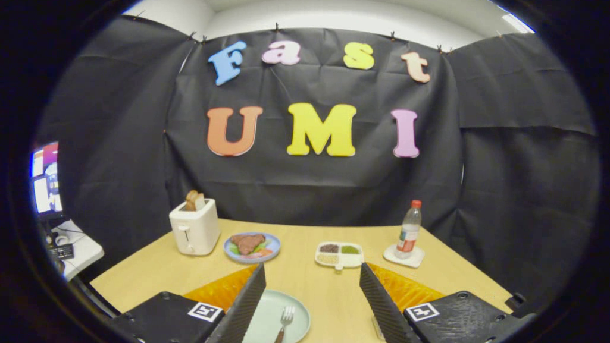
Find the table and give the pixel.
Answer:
(343, 326)

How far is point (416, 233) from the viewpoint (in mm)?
513

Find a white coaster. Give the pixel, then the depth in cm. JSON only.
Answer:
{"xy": [404, 256], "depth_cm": 51.7}

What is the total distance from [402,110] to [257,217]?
1.041m

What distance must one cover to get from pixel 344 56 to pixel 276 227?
1144 millimetres

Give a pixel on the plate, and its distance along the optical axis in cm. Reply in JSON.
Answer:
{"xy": [299, 322], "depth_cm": 26.3}

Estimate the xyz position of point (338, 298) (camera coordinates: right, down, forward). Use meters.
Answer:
(0.075, 0.350, 0.357)

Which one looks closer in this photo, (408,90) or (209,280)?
(209,280)

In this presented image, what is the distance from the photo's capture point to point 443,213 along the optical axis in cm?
86.4

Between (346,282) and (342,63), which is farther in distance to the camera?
(342,63)

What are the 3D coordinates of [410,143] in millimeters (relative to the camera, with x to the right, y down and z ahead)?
(574, -184, 926)

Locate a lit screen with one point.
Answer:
(46, 178)

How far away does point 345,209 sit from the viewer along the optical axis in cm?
97.1

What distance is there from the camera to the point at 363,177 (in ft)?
3.117

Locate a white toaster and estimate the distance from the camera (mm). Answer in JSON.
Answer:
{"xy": [194, 227], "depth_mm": 486}

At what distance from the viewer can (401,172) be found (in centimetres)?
95.1

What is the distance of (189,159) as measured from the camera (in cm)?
93.0

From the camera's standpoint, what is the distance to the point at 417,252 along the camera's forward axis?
1.762ft

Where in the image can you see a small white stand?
(79, 249)

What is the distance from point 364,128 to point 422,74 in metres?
0.609

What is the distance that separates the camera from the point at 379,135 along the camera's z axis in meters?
0.951

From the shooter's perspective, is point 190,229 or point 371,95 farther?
point 371,95

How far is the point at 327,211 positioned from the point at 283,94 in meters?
0.756
